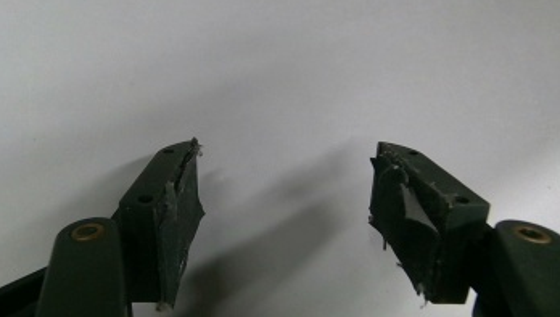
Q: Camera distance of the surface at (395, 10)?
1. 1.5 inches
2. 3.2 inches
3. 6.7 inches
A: 3.
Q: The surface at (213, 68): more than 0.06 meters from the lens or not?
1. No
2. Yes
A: 2.
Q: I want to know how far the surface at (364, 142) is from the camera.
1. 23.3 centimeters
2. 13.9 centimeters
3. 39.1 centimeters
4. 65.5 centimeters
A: 2.
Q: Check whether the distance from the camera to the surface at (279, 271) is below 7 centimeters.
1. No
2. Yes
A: 1.
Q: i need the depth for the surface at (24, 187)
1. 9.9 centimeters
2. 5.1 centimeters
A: 1.
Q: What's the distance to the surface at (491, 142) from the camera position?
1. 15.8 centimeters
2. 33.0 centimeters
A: 1.
